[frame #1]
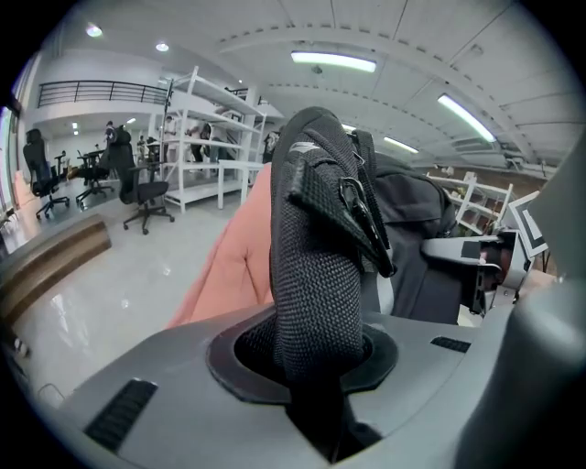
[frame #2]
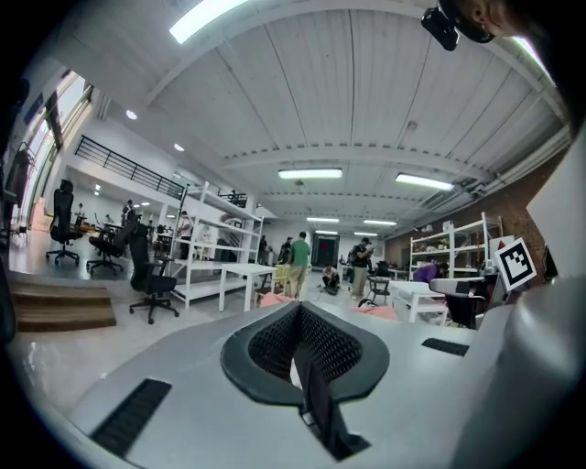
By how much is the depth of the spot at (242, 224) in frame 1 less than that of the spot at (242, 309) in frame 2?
1.75 m
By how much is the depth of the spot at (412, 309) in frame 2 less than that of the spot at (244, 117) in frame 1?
1.38 m
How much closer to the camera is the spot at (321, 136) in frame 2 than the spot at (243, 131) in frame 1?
0.78 m
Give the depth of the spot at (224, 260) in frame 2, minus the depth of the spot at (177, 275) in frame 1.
2.47 m
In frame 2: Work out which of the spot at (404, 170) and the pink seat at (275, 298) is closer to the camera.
The pink seat at (275, 298)
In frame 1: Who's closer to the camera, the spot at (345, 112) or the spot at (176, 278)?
The spot at (176, 278)
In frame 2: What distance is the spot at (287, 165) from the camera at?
2.78 m
